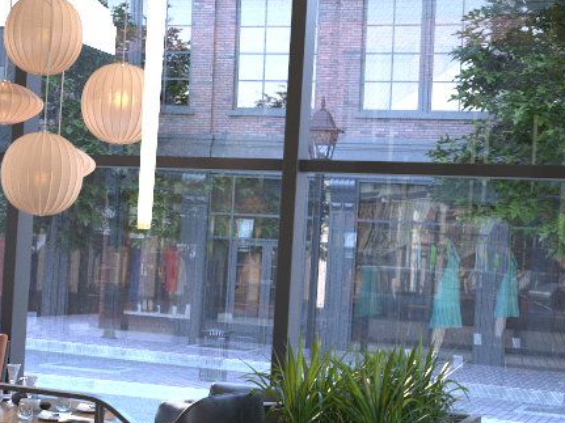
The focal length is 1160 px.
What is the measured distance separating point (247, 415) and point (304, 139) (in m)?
2.43

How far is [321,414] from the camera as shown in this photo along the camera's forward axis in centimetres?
562

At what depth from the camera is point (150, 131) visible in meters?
3.05

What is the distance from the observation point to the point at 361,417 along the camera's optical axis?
5389 mm

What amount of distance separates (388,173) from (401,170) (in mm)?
82

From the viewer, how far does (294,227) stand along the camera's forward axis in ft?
24.4

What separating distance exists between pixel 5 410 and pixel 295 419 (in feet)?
6.45

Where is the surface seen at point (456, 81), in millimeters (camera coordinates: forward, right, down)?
(7332, 1070, -800)

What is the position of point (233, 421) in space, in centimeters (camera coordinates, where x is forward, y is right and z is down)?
(551, -23, 100)

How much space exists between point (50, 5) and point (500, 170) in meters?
2.82

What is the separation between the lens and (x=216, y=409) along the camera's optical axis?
5421 mm

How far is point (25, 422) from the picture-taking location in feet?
20.3

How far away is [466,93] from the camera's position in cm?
731

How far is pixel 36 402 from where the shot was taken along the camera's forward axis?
21.5 ft

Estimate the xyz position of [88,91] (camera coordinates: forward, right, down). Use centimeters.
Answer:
(672, -113, -70)

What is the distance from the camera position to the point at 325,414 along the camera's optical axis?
5.86 metres
